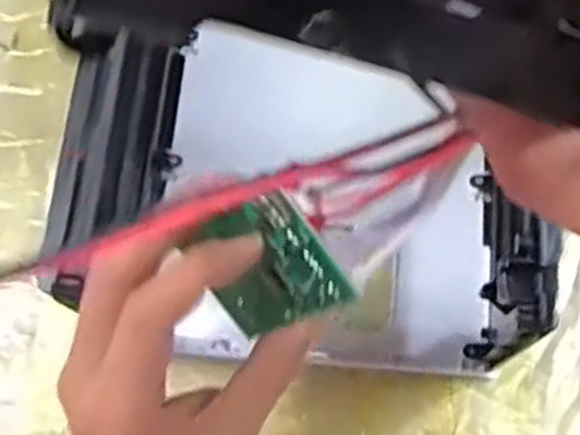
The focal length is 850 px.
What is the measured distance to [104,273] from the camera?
316mm

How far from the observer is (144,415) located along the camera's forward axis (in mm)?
320

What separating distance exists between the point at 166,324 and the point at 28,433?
185 millimetres

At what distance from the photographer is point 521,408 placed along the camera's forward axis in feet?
1.46

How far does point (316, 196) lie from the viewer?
0.965 ft

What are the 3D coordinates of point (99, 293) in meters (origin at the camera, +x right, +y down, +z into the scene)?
(-0.069, 0.027, 0.316)

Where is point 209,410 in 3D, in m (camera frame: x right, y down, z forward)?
(-0.031, 0.075, 0.338)

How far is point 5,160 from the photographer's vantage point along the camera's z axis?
51.4cm

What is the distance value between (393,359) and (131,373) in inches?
7.16

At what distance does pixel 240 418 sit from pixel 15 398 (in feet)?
0.57

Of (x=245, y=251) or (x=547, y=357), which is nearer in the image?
(x=245, y=251)

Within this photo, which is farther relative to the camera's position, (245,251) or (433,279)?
(433,279)

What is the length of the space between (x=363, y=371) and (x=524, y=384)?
86mm

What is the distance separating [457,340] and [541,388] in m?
0.05

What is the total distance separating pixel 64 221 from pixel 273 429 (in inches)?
6.32

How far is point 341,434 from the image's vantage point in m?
0.45

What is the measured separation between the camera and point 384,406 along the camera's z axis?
17.72 inches

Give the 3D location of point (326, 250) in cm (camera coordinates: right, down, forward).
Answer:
(1.3, 1.1, 30.1)

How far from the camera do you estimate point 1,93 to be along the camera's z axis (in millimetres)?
521

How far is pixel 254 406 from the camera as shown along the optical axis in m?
0.34
